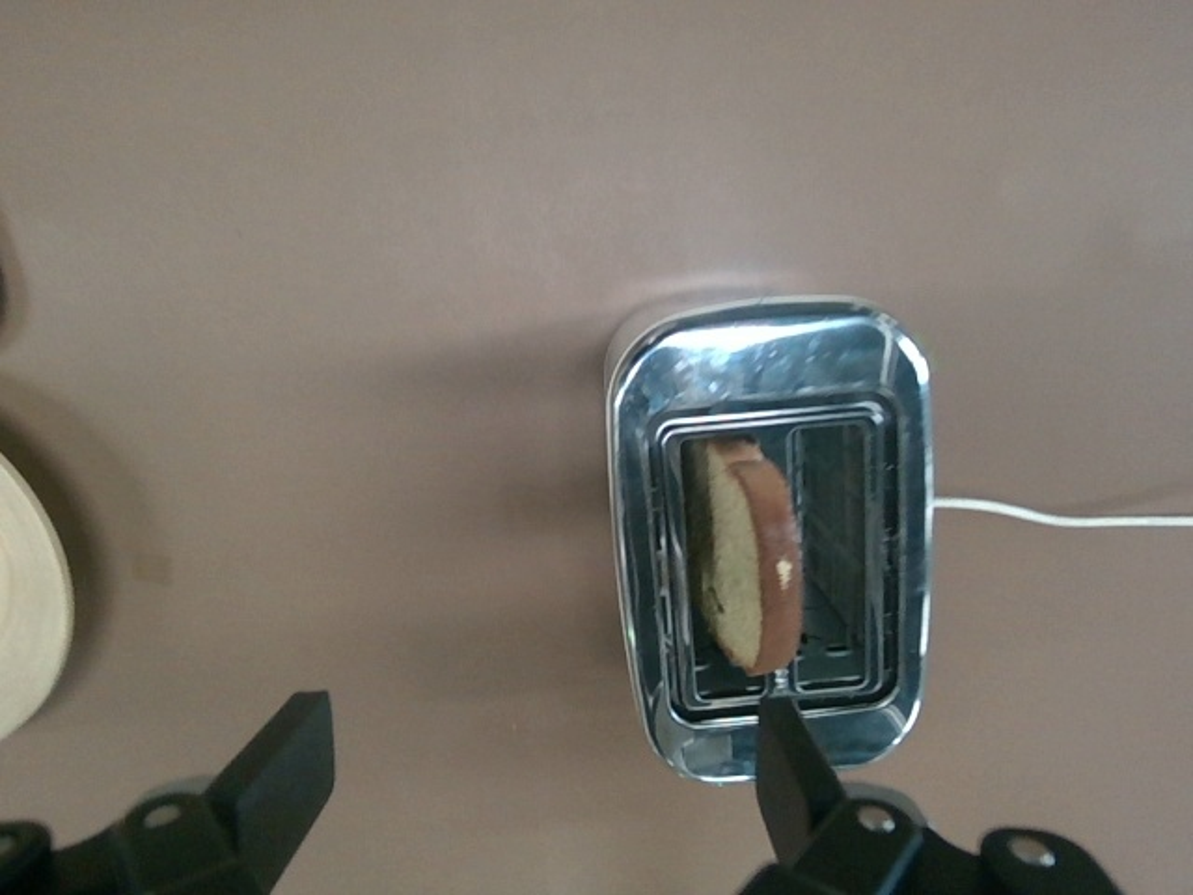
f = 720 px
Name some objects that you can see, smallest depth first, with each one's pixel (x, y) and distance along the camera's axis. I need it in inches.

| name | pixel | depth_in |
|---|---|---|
| bread slice | [744, 541] | 12.4 |
| silver toaster | [834, 390] | 13.2 |

